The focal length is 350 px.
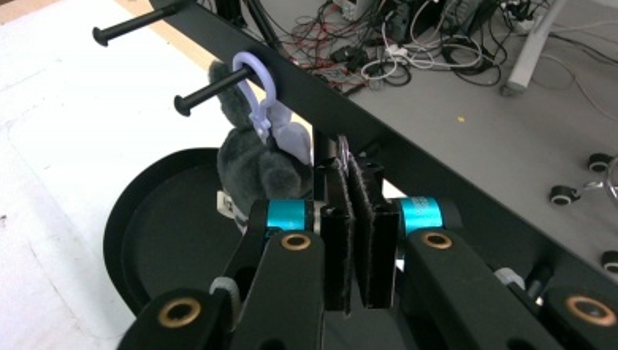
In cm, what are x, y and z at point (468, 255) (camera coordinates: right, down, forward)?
(3.1, 1.6, 6.6)

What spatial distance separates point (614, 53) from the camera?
1.487 metres

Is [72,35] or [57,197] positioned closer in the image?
[57,197]

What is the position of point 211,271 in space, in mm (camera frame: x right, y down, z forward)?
(-81, 80, 284)

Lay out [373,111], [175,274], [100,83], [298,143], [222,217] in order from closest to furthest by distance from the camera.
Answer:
[298,143] < [175,274] < [222,217] < [100,83] < [373,111]

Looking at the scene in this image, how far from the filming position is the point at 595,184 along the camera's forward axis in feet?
3.520

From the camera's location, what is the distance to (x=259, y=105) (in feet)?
0.544

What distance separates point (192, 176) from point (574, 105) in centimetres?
152.2

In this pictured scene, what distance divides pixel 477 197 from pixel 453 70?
57.87 inches

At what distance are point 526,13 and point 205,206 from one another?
180.4cm

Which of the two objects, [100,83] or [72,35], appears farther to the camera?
[72,35]

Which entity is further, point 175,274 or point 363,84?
point 363,84

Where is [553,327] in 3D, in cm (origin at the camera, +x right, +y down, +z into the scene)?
(3.9, 2.4, 5.5)

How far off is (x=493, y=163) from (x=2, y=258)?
1.252 meters

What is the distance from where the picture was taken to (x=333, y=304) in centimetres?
8.5

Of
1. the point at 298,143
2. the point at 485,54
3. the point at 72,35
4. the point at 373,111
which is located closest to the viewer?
the point at 298,143

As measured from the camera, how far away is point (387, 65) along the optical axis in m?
1.420

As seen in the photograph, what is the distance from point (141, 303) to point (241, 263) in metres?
0.232

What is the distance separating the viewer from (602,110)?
4.265 ft

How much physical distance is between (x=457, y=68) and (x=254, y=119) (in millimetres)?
1428

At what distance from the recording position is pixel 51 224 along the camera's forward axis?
0.305m

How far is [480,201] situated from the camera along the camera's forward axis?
106mm

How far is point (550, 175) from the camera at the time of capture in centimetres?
114.3
